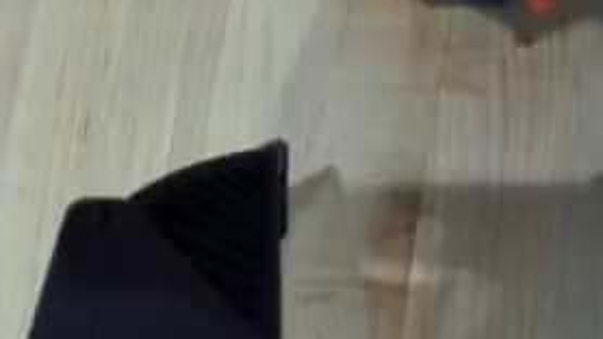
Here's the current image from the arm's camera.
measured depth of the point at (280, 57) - 32.2 cm
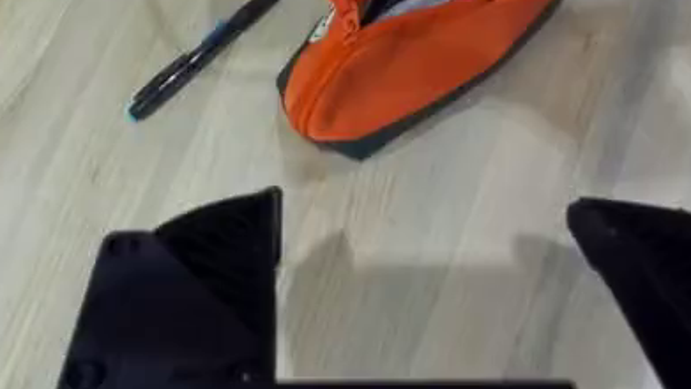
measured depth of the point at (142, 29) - 44.0 cm
